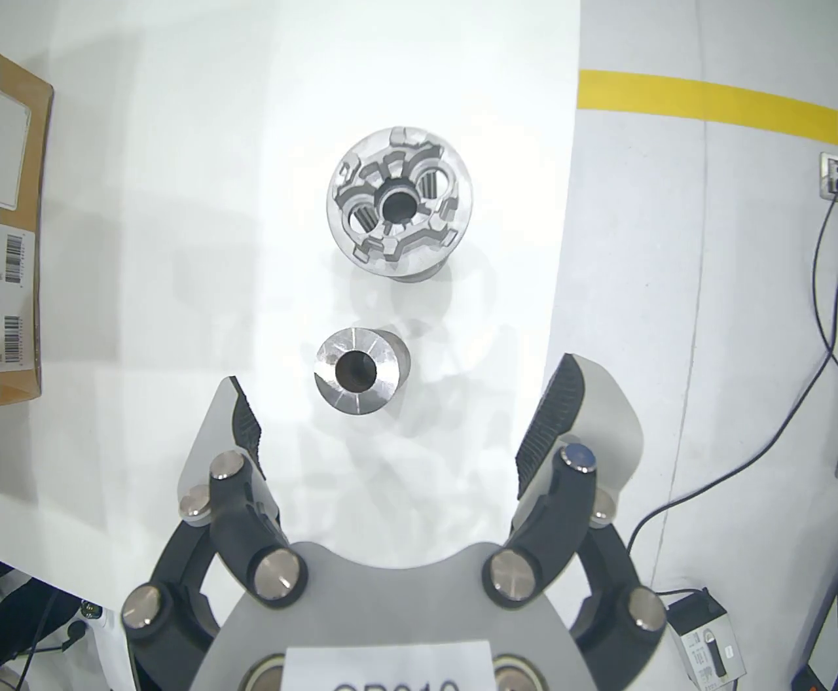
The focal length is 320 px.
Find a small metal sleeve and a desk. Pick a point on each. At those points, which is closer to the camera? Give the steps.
Small metal sleeve: pixel (359, 379), depth ≈ 14.5 cm
Desk: pixel (198, 195), depth ≈ 19.6 cm
Comparison: 14.5 < 19.6
Closer to the camera: small metal sleeve
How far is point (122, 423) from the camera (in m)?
0.219
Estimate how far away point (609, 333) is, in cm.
70.6
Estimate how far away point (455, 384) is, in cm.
18.4
